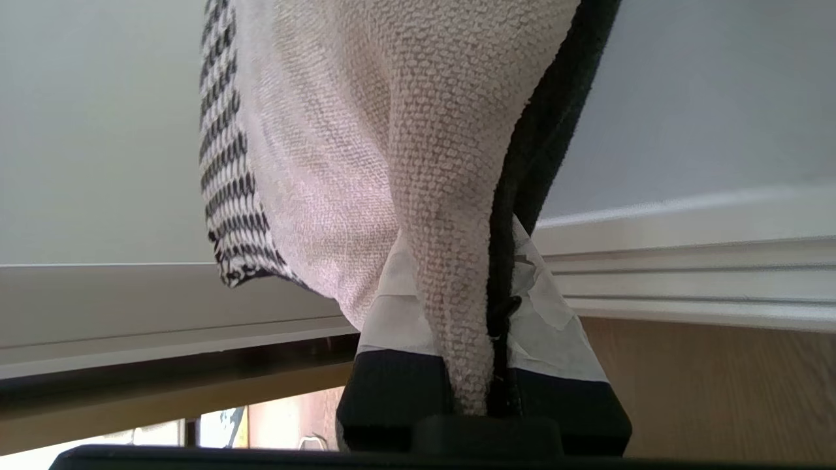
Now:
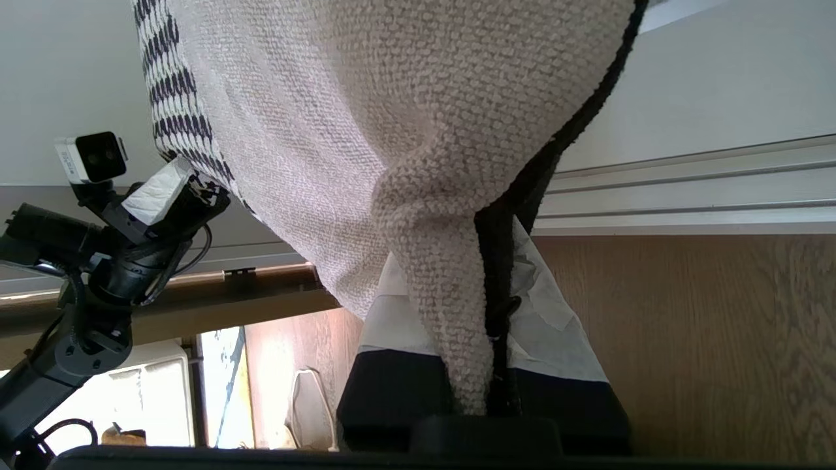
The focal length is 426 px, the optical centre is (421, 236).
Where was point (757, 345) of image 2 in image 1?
[810, 445]
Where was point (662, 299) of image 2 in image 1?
[699, 387]
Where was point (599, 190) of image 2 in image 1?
[630, 274]
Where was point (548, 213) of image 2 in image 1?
[578, 294]
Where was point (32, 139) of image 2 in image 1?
[93, 221]
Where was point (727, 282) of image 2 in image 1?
[768, 374]
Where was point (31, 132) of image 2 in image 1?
[92, 214]
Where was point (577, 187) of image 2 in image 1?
[608, 270]
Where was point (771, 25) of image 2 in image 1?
[796, 130]
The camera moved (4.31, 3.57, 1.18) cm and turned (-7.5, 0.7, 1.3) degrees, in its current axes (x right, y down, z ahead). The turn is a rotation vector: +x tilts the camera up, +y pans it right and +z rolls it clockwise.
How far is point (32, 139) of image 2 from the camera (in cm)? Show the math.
Match in image 1: (93, 221)
Lens distortion: small
Corrected for the turn = (93, 221) rotated by (7.5, -0.7, -1.3) degrees = (80, 172)
Shift in x = 80 - 32 = 48 px
Pixels from centre = 80 - 421 = -341 px
Depth = (focal length × move right - pixels from centre × move ahead) / shift = (426 × 4.31 - (-341) × 1.18) / 48 = (1836.06 - (-402.38)) / 48 = 2238.44 / 48 = 46.6 cm
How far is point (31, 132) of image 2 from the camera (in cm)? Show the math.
Match in image 1: (92, 214)
Lens distortion: small
Corrected for the turn = (92, 214) rotated by (7.5, -0.7, -1.3) degrees = (78, 165)
Shift in x = 78 - 31 = 47 px
Pixels from centre = 78 - 421 = -343 px
Depth = (focal length × move right - pixels from centre × move ahead) / shift = (426 × 4.31 - (-343) × 1.18) / 47 = (1836.06 - (-404.74)) / 47 = 2240.8 / 47 = 47.7 cm
